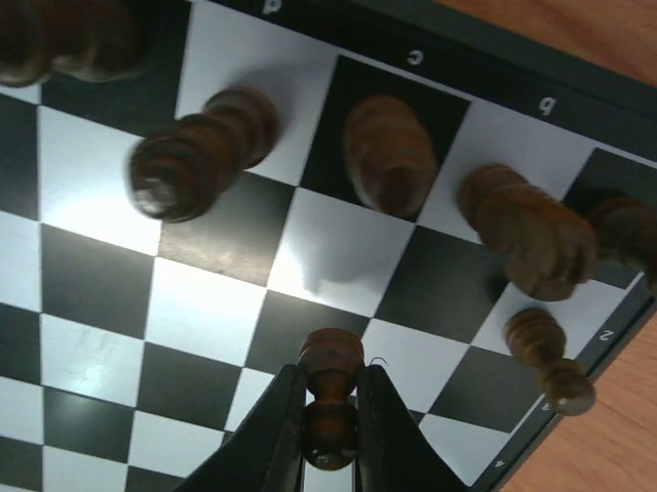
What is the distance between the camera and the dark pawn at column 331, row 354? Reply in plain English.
Estimated at 88 mm.

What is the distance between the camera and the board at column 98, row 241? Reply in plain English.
Estimated at 108 mm.

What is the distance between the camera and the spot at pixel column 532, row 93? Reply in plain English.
Estimated at 88 mm.

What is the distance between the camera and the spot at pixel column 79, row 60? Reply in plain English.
Estimated at 72 mm.

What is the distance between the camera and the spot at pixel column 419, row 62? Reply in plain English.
Estimated at 86 mm.

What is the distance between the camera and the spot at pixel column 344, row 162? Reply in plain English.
Estimated at 97 mm.

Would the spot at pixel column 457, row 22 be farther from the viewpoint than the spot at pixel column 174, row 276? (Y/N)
N

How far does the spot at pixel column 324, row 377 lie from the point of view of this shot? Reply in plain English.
84 mm from the camera.

